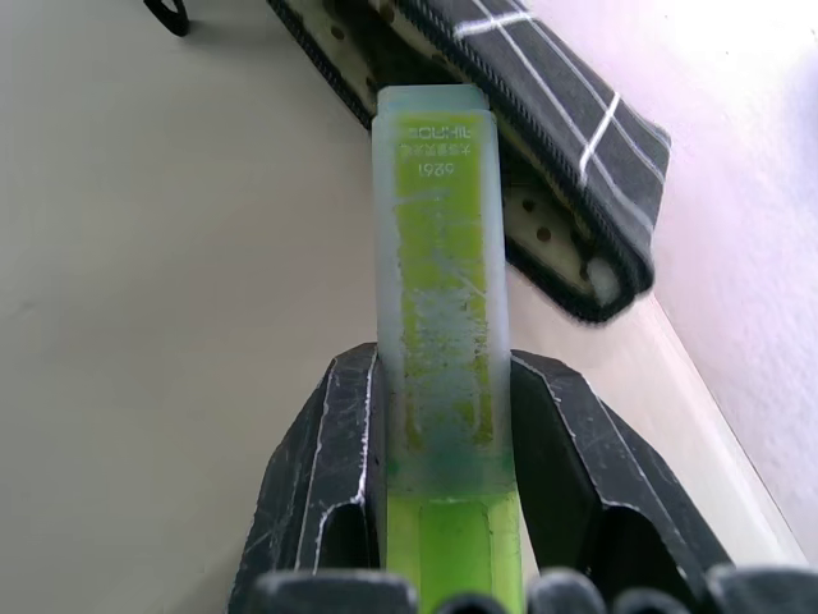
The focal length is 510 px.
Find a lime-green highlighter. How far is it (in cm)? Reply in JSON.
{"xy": [453, 508], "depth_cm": 8.5}
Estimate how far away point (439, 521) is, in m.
0.09
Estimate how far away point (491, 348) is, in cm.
8.9
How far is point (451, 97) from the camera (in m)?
0.10
